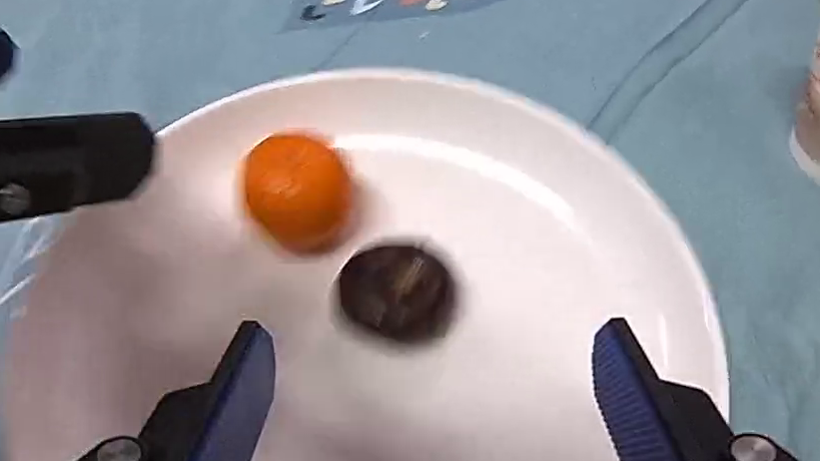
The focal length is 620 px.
Ignore everything else; how wide is the dark brown round fruit seen at column 397, row 291?
Answer: 4.2 centimetres
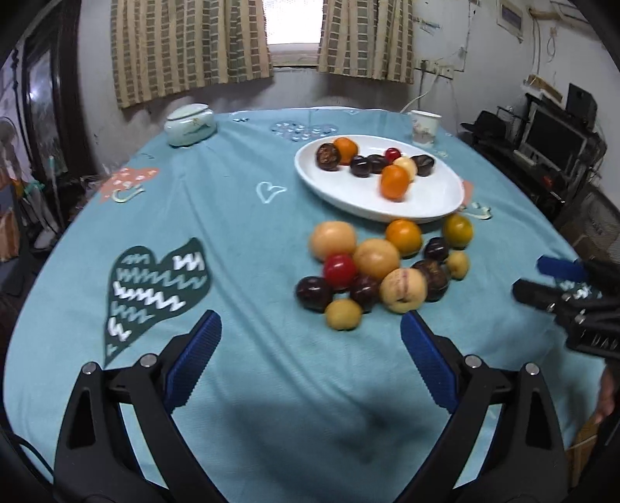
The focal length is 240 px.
Ignore everything else; how wide is the glossy dark plum seen at column 315, row 294?
Answer: 3.1 centimetres
